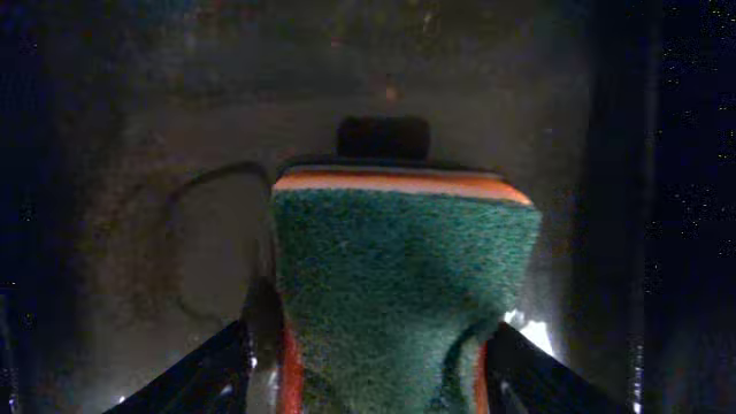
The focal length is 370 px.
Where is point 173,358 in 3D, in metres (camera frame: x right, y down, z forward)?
(-0.058, 0.045, 0.110)

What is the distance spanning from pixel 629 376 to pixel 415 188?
3.69 inches

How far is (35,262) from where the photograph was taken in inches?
4.09

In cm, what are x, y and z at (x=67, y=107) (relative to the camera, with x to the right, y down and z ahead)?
(-8.1, -2.7, 9.9)

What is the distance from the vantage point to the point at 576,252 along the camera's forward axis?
106 mm

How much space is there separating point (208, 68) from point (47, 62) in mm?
42

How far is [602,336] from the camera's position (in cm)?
10.9

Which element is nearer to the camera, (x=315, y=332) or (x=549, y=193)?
(x=315, y=332)

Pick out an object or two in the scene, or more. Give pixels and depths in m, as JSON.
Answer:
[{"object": "sponge", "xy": [401, 253], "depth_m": 0.079}]

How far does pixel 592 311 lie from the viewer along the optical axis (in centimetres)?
10.8

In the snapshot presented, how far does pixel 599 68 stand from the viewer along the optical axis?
3.94 inches

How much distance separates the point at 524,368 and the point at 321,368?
0.043 meters

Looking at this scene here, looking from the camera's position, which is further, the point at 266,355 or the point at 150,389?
the point at 266,355

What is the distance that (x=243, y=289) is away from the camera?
0.107m

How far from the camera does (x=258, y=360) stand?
10.7cm

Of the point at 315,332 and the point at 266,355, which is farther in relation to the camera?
the point at 266,355

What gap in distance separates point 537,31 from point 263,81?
7.5cm

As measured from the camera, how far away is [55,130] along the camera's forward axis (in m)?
0.100
